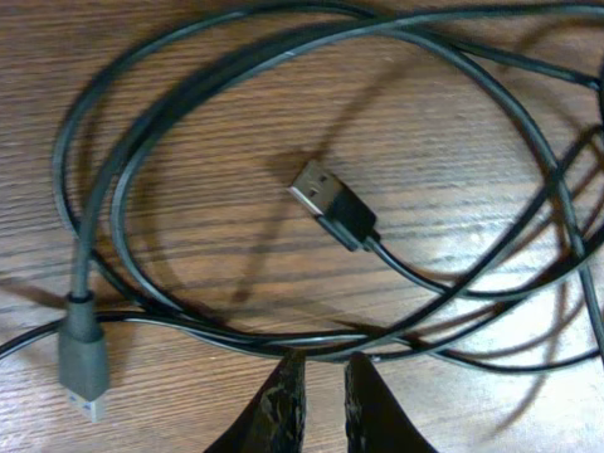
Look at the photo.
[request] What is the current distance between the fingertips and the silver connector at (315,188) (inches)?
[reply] 2.3 in
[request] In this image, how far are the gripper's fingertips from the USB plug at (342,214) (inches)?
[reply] 1.9 in
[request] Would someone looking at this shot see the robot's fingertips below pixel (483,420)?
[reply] no
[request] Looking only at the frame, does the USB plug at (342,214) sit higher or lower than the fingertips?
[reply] higher
